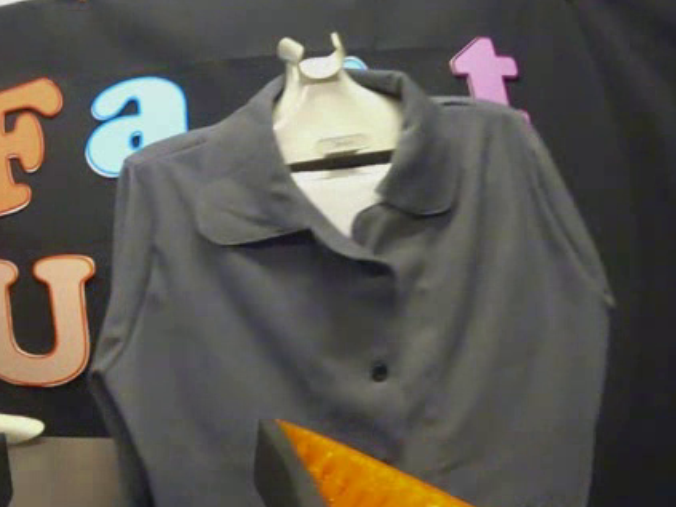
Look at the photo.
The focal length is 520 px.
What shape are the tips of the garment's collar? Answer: The collar tips are rounded.
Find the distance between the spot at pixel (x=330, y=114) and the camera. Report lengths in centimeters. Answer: 47.3
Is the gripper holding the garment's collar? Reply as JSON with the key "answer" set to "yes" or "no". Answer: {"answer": "no"}
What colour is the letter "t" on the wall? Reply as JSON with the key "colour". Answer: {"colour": "pink"}
